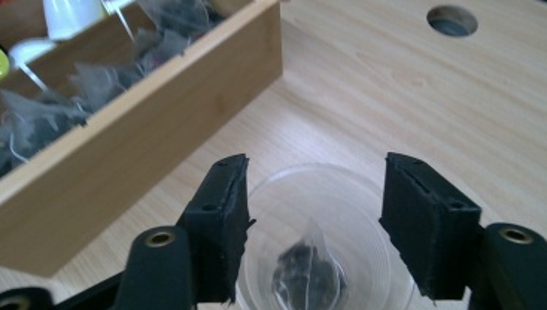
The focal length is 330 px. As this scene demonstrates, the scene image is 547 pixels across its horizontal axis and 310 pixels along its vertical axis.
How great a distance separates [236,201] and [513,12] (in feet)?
1.251

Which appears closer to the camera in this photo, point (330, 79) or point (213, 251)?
point (213, 251)

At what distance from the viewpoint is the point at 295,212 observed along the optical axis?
0.737ft

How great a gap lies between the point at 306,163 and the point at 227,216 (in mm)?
175

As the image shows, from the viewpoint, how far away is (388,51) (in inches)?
11.75

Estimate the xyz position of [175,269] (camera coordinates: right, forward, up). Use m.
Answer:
(-0.018, 0.059, -0.020)

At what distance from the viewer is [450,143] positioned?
0.245 meters

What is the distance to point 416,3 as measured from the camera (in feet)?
1.087

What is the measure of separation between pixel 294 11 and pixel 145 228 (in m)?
0.252

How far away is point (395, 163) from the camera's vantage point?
93 millimetres

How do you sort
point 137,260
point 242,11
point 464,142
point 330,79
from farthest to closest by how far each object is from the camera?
1. point 330,79
2. point 464,142
3. point 242,11
4. point 137,260

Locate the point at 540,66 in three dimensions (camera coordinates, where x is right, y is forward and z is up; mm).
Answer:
(242, 280, 80)

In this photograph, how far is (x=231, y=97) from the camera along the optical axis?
0.251 metres

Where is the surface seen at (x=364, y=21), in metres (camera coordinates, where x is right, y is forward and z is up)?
(0.092, 0.320, 0.134)

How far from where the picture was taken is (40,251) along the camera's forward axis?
0.636ft

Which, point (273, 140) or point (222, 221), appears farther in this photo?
point (273, 140)

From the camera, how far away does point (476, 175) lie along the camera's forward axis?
0.759 ft

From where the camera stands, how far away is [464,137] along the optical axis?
0.248 meters

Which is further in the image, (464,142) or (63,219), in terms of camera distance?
(464,142)

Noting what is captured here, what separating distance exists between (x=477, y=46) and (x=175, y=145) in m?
0.286

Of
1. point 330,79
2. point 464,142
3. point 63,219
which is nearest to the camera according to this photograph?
point 63,219

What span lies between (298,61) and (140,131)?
160 mm

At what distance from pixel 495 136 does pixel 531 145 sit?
0.027 m
